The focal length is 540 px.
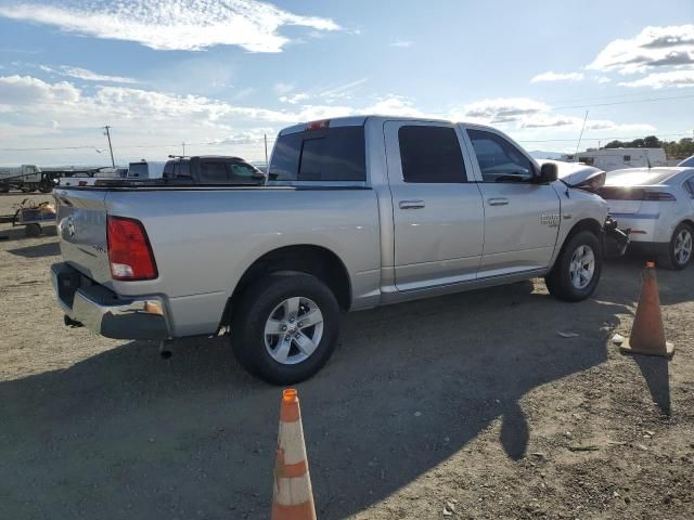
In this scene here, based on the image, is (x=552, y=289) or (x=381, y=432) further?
(x=552, y=289)

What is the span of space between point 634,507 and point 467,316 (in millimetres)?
3108

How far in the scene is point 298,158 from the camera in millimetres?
5180

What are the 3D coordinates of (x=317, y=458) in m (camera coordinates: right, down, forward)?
(-0.17, 1.13, 3.06)

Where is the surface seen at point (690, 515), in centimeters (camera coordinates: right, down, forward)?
(163, 121, 257)

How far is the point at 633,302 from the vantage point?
6211 mm

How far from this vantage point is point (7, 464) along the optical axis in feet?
9.96

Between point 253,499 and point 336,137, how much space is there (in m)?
3.11

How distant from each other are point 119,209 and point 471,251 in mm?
3046

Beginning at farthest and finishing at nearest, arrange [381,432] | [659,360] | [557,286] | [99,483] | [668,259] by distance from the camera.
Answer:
[668,259], [557,286], [659,360], [381,432], [99,483]

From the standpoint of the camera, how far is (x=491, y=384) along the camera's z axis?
4.00 metres

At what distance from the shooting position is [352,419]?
3.50 m

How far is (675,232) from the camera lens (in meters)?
7.88

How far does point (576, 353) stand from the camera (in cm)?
459

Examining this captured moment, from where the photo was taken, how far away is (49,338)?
16.9 ft

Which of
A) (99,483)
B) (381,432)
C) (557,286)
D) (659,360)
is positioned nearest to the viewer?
(99,483)

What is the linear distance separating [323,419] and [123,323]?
4.58ft

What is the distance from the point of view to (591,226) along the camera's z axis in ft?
20.3

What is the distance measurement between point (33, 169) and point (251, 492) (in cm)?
4307

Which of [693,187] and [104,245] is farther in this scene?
[693,187]

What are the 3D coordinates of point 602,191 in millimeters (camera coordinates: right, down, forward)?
(3866, -1042, 8172)

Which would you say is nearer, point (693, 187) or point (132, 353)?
point (132, 353)

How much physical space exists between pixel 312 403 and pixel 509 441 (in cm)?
131
